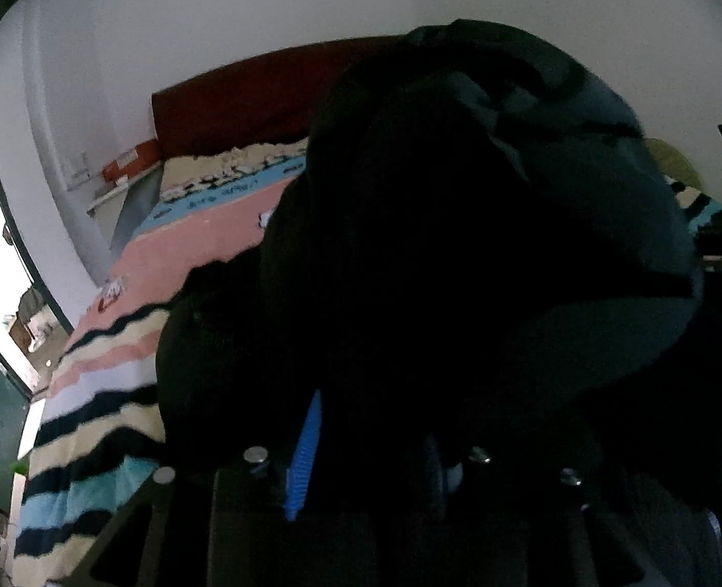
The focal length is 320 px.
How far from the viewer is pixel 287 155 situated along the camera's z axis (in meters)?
1.153

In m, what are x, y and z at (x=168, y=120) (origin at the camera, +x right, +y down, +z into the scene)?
(-0.934, -0.855, 1.144)

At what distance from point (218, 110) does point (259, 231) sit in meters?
1.114

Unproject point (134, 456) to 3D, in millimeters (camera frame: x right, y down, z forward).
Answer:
(-191, 131, 183)

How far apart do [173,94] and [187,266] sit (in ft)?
4.176

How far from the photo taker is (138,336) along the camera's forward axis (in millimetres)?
332

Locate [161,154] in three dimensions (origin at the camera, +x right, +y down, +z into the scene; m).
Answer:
(-0.986, -0.703, 1.213)

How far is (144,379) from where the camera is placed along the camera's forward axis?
0.268m

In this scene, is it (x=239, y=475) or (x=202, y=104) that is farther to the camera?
(x=202, y=104)

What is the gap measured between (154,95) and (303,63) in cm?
77.0

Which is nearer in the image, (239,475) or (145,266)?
(239,475)

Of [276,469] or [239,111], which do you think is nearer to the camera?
[276,469]

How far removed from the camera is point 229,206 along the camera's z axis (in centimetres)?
75.7

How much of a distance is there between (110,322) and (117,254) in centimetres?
98.5

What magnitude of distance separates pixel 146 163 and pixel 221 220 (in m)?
0.902

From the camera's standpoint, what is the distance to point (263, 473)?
0.068 metres

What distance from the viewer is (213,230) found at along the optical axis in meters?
0.629

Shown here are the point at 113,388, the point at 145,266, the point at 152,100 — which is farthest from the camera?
the point at 152,100

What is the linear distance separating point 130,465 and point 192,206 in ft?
3.043

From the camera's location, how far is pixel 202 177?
114.7 cm

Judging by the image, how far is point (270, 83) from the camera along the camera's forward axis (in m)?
1.225

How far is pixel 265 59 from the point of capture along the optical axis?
3.841ft

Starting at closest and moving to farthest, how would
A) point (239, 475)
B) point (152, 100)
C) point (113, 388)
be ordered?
point (239, 475) < point (113, 388) < point (152, 100)
